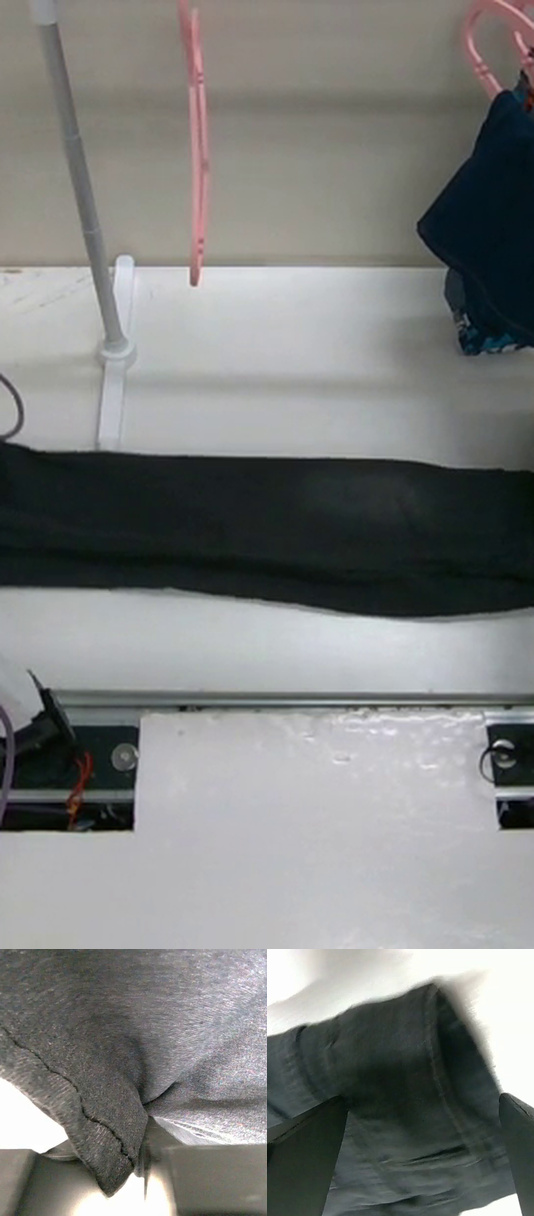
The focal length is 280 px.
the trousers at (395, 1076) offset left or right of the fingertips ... left by 1.4 cm
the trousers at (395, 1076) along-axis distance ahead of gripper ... 0.8 cm
